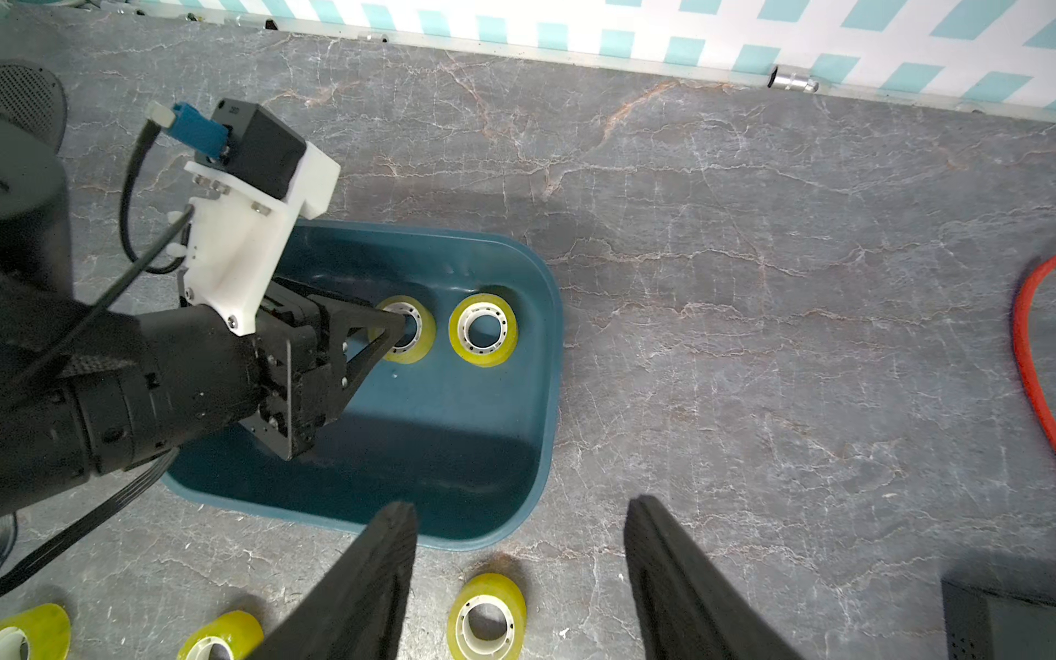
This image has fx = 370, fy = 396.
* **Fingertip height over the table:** 169 millimetres.
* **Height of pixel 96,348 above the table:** 155 millimetres.
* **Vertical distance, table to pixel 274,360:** 112 millimetres.
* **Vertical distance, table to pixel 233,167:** 149 millimetres.
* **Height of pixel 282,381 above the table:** 110 millimetres.
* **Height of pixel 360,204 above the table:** 0 millimetres.
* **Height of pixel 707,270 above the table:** 0 millimetres.
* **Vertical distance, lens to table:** 273 millimetres.
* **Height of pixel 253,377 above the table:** 106 millimetres.
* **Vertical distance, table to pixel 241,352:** 114 millimetres.
